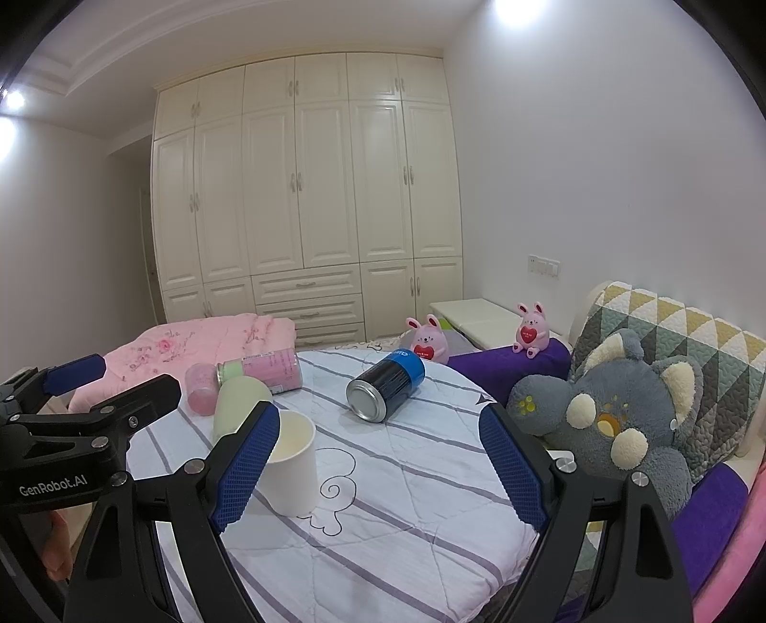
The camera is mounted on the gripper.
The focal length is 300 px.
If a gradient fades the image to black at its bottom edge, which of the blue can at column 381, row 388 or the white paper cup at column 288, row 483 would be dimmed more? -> the white paper cup
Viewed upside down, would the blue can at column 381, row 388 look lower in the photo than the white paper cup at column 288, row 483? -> yes
